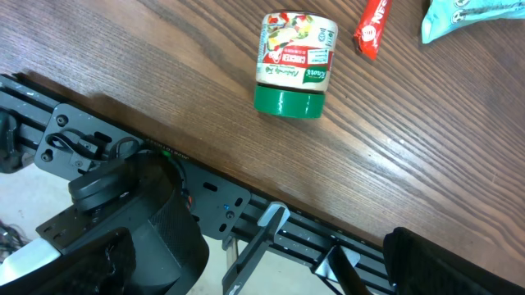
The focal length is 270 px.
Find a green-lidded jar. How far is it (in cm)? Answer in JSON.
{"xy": [299, 32], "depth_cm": 20.9}
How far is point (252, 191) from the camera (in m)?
0.278
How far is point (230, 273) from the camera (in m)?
0.300
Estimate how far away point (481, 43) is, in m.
0.305
